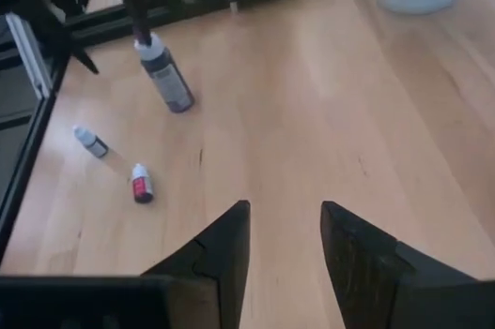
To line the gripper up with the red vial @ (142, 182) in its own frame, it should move 137 mm to the left and 74 mm down.
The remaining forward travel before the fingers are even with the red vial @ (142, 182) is 204 mm.
